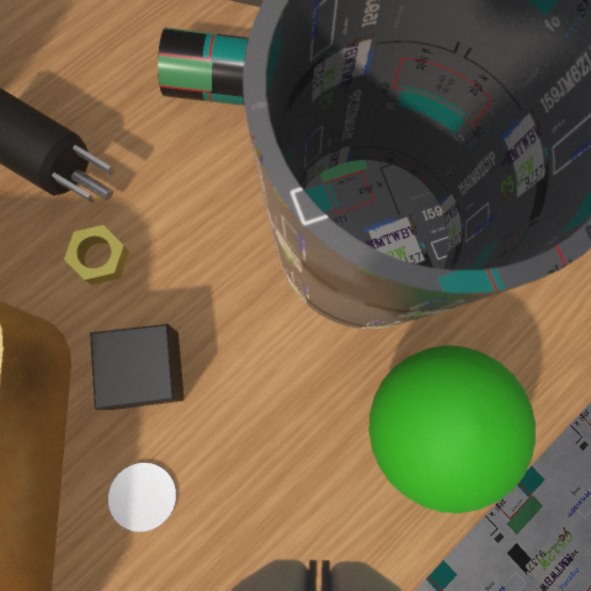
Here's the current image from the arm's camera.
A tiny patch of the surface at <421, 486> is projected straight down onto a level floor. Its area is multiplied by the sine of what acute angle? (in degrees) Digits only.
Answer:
34
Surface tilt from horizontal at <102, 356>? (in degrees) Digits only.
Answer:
0
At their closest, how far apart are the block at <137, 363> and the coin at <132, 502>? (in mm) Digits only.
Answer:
20
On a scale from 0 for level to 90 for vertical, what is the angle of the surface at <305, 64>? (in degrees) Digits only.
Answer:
86
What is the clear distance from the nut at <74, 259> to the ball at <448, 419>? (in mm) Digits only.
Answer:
107
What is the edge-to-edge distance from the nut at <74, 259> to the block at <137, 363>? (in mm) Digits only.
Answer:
23
